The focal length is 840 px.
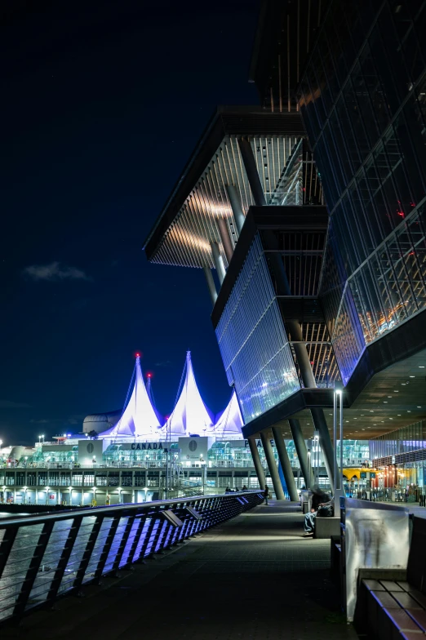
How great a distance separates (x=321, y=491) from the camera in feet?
88.8

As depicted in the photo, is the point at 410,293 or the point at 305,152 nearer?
the point at 410,293

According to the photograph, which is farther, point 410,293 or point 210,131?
point 210,131

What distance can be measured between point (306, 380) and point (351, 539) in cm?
4307

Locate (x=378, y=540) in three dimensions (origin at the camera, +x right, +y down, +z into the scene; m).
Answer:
(1.78, 2.38, 9.05)

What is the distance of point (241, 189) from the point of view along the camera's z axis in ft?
214

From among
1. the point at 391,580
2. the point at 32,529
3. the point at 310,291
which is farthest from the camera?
the point at 32,529

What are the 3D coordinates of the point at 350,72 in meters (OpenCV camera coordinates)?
(4.20, -7.57, 25.67)

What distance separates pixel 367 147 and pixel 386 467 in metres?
55.2

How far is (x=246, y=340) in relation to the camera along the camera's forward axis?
6869 centimetres

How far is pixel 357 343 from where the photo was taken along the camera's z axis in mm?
36938

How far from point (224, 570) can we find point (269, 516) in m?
26.9

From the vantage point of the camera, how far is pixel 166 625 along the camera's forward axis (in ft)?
29.7

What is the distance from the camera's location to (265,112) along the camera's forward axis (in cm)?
5409

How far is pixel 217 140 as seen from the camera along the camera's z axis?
189ft

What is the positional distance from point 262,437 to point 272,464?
2708 millimetres

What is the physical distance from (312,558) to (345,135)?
51.0 ft

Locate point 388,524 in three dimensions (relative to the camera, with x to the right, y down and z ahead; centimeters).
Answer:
(189, 220, 905)

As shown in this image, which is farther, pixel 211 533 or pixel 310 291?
pixel 310 291

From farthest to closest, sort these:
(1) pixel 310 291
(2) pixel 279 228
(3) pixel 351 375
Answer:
1. (1) pixel 310 291
2. (2) pixel 279 228
3. (3) pixel 351 375

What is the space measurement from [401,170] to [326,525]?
10249 mm

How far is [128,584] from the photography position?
12.5m

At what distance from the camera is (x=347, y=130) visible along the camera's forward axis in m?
27.6
